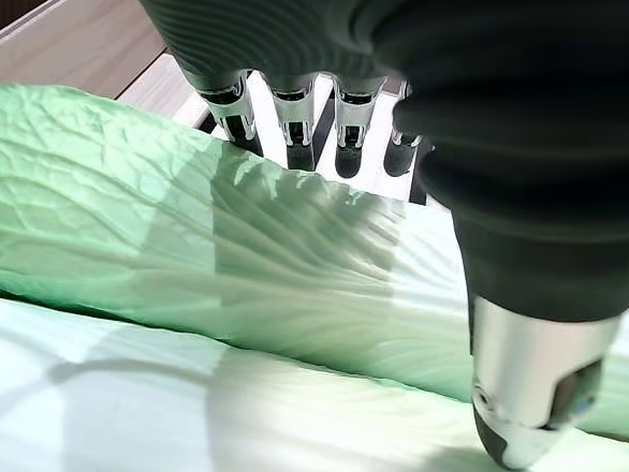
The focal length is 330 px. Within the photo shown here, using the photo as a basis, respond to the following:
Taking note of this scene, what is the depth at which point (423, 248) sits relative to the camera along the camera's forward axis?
0.393 ft

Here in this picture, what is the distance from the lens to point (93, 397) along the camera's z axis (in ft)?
0.287

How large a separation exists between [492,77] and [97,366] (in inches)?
4.39

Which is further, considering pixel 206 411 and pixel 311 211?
pixel 311 211

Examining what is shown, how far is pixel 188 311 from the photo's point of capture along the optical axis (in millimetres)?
107

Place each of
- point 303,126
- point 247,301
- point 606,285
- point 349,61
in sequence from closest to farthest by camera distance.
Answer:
point 606,285
point 349,61
point 247,301
point 303,126

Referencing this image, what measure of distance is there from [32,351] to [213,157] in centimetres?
8.2

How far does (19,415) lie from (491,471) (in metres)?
0.122

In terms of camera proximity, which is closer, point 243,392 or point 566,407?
point 566,407

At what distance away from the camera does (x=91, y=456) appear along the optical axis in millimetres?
79

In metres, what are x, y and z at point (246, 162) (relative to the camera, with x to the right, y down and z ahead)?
(-0.027, -0.029, 0.136)

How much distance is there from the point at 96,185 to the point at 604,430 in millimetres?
186

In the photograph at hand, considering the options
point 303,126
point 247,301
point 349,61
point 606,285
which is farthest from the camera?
point 303,126

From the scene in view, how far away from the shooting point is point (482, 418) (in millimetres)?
77

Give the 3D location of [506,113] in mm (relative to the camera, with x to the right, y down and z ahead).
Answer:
(25, -16, 44)

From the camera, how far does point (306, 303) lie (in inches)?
4.15

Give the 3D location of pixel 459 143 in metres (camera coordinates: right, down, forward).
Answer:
(0.022, -0.014, 0.052)

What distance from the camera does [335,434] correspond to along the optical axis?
0.282 ft

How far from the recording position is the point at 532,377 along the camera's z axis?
0.061m

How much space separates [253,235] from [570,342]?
0.283 feet

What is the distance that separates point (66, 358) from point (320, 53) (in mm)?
104

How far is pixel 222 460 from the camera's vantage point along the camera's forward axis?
8.0cm

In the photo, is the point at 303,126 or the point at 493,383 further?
the point at 303,126
